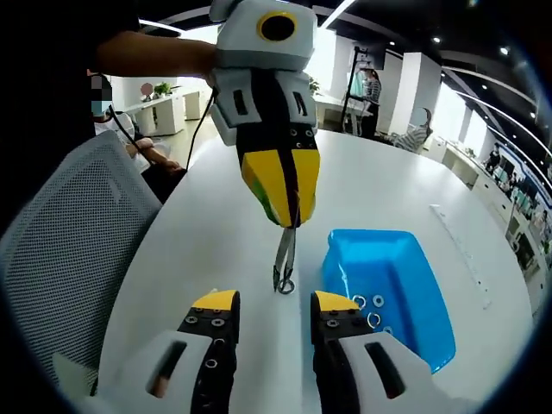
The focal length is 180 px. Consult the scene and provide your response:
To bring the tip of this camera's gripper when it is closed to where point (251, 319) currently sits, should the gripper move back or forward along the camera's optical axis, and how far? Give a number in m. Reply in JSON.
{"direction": "forward", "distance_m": 0.025}

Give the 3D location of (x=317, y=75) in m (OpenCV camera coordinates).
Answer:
(0.855, -2.842, 2.979)

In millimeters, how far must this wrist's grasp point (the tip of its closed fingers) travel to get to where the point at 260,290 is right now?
59

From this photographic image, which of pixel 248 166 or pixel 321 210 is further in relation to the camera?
pixel 321 210

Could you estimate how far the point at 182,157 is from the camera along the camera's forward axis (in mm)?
2005

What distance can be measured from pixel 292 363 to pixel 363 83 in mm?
2051

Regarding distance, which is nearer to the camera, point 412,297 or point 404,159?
point 412,297

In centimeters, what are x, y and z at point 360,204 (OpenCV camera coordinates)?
(15.0, -1.1, 30.6)

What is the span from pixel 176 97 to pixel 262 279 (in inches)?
140.18

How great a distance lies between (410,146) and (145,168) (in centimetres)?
226.9

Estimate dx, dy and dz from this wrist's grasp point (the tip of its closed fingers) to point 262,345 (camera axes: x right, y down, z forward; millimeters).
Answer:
(-17, 59, 6)

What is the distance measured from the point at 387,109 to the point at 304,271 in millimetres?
4624

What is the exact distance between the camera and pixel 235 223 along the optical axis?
24.5cm

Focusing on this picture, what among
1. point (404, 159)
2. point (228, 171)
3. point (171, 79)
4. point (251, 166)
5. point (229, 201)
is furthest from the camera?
point (171, 79)

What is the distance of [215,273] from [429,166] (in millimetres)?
898

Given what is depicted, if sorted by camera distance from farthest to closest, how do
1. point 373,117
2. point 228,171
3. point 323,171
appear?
point 373,117
point 323,171
point 228,171

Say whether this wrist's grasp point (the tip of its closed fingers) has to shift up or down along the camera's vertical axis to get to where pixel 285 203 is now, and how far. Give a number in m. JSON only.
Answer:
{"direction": "up", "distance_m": 0.066}

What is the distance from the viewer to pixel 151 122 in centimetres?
265.5

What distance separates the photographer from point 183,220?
23.8 centimetres

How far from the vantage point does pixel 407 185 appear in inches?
15.75

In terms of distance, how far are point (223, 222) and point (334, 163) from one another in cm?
31.4

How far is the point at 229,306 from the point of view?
0.088m

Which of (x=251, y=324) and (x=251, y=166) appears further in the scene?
(x=251, y=324)

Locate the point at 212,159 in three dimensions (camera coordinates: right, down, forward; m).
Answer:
(-0.149, -0.120, 0.391)

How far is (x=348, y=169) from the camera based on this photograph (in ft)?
1.349

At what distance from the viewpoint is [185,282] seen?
0.170m

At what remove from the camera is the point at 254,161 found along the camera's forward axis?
0.333 ft
